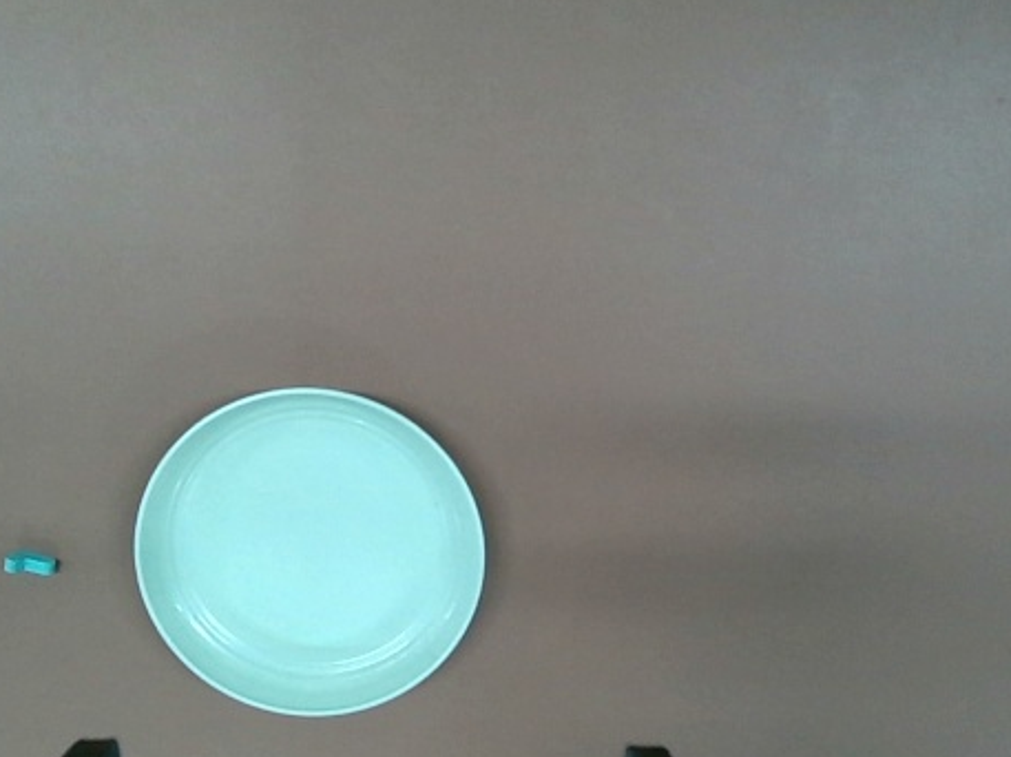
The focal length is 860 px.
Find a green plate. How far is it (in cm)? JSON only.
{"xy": [313, 552], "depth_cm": 50.6}
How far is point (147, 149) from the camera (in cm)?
45.6
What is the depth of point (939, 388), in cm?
49.1
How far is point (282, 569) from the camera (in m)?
0.508
